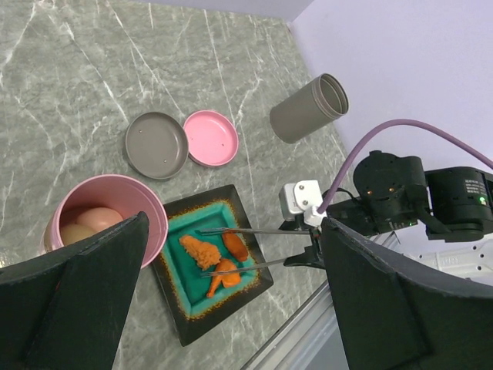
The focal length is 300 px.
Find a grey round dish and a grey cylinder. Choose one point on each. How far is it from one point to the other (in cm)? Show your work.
Grey round dish: at (156, 142), depth: about 51.5 cm
Grey cylinder: at (320, 102), depth: about 62.5 cm
Gap in the image plane: about 32.4 cm
Depth gap = 62.5 - 51.5 = 11.0 cm
Straight-line distance = sqrt(gap in the image plane^2 + depth gap^2) = sqrt(32.4^2 + 11.0^2) = 34.2 cm
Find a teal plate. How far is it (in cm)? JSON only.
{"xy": [216, 207], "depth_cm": 55.3}
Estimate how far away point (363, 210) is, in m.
0.388
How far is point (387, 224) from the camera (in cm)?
37.6
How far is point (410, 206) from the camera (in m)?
0.344
